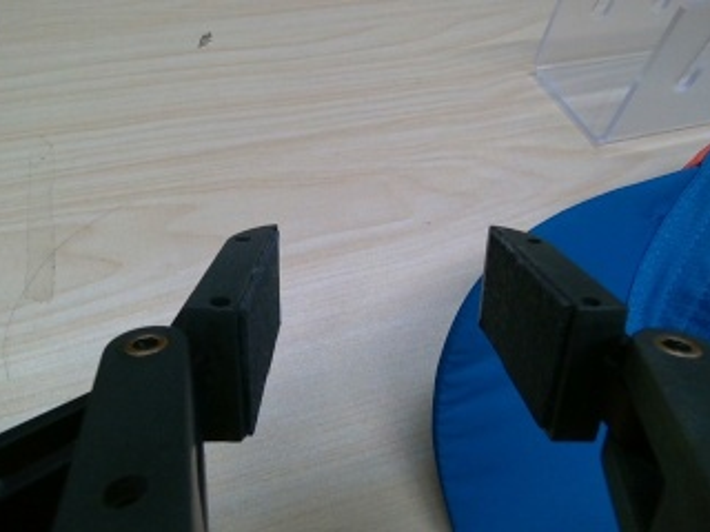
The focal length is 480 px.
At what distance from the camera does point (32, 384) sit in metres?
0.15

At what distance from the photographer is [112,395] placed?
0.203ft

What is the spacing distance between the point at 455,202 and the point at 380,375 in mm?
88

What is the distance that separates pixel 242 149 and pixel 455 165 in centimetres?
9.9

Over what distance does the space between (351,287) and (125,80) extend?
169mm

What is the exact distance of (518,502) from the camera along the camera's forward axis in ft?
0.41

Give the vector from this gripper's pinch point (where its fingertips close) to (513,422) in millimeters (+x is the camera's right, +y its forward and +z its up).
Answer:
(38, 21, -46)

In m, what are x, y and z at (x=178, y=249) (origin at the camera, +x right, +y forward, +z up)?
(-0.069, 0.186, 0.007)

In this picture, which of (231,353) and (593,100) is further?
(593,100)

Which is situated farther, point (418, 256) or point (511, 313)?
point (418, 256)

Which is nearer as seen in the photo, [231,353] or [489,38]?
[231,353]

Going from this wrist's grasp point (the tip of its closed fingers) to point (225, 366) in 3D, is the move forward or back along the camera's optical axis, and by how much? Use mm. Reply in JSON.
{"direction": "back", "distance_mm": 29}

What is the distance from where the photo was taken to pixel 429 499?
0.459 feet

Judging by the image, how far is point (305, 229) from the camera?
196 mm

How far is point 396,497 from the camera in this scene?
140 mm

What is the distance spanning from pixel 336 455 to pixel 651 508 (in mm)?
97

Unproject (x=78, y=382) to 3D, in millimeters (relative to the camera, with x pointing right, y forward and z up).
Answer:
(-89, 153, -37)

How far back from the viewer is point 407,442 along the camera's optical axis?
14.9 centimetres

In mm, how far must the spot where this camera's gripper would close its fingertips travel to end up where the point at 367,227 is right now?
92

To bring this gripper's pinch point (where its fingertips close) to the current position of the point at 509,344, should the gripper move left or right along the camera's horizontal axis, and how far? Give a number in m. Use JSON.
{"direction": "right", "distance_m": 0.027}

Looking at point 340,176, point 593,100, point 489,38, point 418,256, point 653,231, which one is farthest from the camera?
point 489,38

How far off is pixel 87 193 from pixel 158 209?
1.27 inches

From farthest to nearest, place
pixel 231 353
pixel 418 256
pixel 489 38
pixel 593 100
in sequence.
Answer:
pixel 489 38 > pixel 593 100 > pixel 418 256 > pixel 231 353

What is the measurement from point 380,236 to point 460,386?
3.30 inches

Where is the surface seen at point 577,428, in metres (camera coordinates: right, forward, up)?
(0.038, 0.081, -0.028)

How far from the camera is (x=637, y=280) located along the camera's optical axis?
0.16m

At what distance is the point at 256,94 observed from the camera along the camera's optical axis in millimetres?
245
